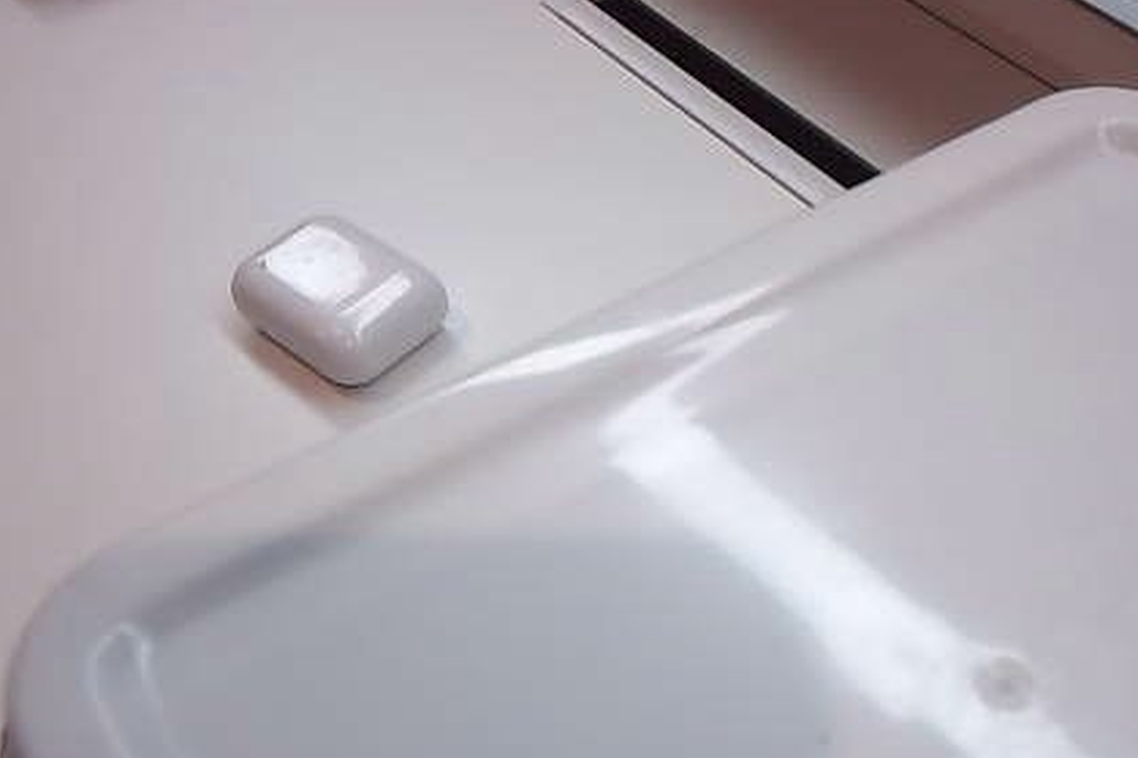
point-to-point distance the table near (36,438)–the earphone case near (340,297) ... 0.092 m.
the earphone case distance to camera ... 0.347 m.
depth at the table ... 0.344 m.
